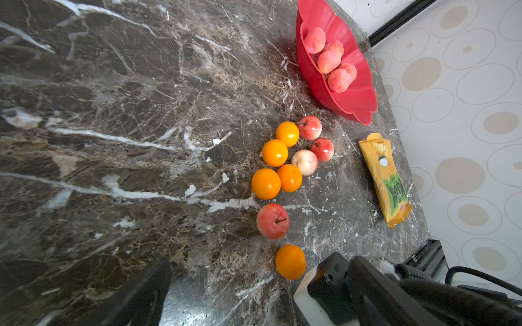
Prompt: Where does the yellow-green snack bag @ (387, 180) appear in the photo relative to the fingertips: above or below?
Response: Above.

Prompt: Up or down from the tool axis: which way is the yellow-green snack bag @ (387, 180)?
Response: Down.

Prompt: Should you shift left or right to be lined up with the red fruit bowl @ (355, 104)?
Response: Right.

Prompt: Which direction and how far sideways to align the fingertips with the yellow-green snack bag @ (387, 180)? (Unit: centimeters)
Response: Right 28.7 centimeters.

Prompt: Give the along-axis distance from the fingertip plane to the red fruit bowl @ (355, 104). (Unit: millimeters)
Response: 353 millimeters.

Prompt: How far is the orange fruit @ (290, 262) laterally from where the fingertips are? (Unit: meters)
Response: Right 0.034 meters.

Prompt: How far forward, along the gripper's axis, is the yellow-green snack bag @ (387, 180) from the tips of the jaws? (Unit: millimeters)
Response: 283 millimeters.

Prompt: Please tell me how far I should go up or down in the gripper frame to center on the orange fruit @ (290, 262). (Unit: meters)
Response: Down 0.085 meters.

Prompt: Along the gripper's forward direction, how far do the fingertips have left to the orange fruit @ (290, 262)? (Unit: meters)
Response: 0.064 meters.

